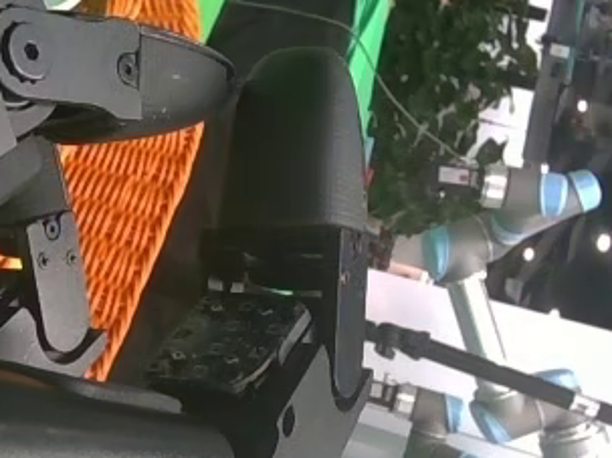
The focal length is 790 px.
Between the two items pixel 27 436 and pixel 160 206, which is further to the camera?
pixel 160 206

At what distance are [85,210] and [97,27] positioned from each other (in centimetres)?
36.1

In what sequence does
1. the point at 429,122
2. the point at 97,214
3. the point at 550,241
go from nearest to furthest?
the point at 97,214, the point at 429,122, the point at 550,241

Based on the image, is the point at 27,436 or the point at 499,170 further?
the point at 499,170

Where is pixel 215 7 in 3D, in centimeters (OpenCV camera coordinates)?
(-9.2, -22.1, 78.4)

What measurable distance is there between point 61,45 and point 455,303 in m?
1.659

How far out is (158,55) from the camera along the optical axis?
14.7cm

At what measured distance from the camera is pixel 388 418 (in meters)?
1.559

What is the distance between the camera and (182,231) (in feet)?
3.245

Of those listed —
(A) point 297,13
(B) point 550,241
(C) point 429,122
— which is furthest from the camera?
(B) point 550,241

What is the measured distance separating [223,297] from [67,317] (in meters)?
0.044

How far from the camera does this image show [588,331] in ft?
6.710

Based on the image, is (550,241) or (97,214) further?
(550,241)

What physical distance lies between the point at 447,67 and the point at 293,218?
432.2 centimetres

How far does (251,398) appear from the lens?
0.410 feet

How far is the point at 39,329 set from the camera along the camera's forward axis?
164mm

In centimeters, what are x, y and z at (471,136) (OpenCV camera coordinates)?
(89.7, -50.6, 439.2)

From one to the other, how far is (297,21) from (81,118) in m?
1.043

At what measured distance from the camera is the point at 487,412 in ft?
5.633

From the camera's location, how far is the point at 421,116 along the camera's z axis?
14.372 ft

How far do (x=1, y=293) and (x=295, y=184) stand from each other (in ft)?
0.220

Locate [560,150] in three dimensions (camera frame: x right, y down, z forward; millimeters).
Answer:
(1611, -499, 5144)

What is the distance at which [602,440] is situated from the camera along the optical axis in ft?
5.660
